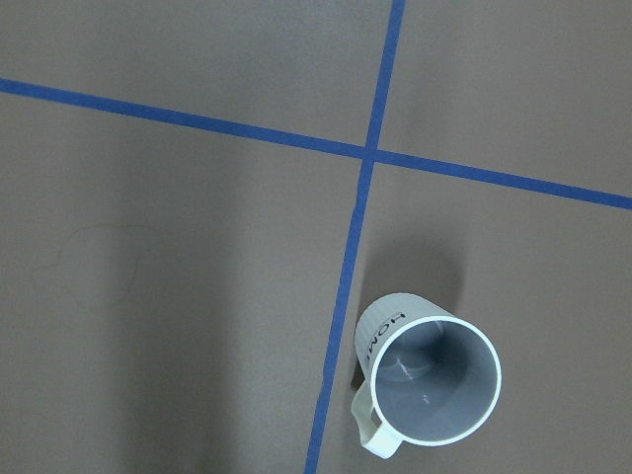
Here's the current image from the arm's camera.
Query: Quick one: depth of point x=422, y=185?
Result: 36.8cm.
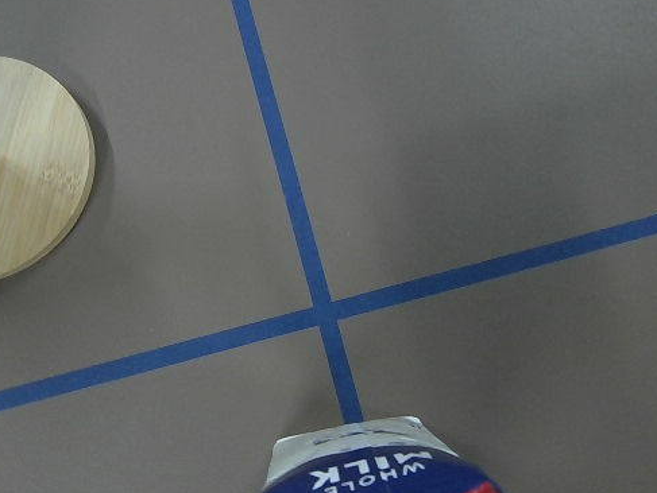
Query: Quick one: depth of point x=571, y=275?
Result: 33.5cm.
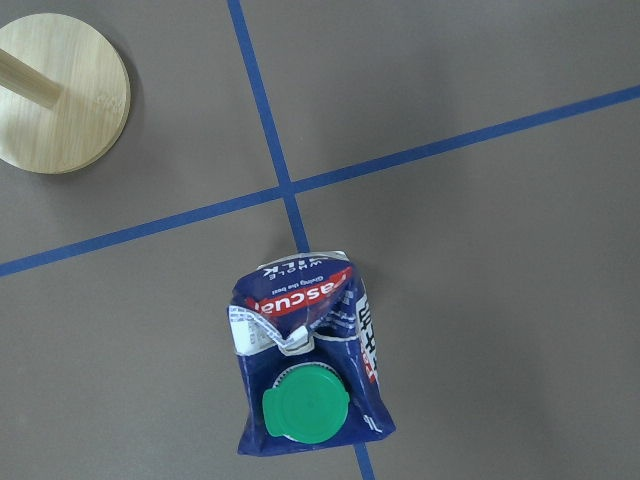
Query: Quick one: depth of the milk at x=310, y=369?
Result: 19.3cm.
